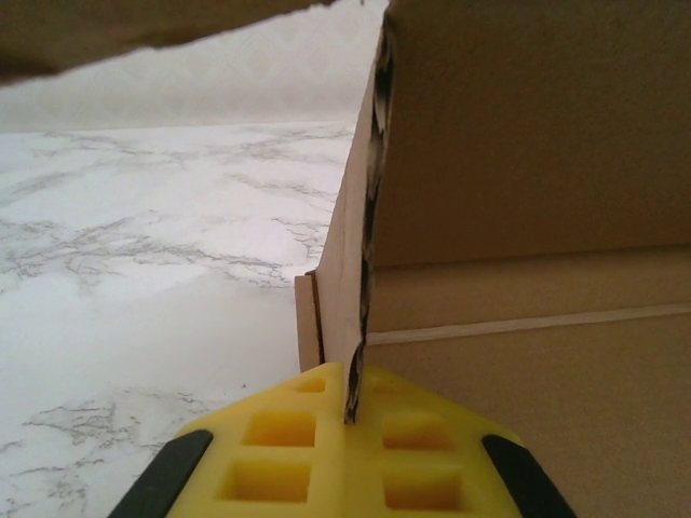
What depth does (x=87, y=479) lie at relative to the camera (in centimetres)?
16.9

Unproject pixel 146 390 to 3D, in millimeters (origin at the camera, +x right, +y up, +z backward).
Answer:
(-95, -64, -201)

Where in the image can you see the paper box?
(518, 216)

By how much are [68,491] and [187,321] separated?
93 mm

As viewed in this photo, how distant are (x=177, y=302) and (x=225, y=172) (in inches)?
6.24

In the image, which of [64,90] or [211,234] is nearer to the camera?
[211,234]

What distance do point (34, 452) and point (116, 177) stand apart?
9.56 inches

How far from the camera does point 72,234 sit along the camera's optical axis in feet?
0.96

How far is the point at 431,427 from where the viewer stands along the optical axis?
0.07 m

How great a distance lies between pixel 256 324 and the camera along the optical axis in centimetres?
23.5

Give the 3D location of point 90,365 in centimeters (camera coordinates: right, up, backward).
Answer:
(-12.8, -5.5, -21.1)

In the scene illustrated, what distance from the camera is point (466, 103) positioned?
0.10 metres

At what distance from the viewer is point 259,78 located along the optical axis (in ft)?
1.51

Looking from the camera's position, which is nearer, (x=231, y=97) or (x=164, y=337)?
(x=164, y=337)

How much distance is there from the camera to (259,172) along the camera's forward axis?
0.37 metres

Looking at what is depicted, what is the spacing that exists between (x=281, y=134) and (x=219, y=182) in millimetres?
108

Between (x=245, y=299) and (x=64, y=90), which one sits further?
(x=64, y=90)

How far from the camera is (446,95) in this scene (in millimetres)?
95
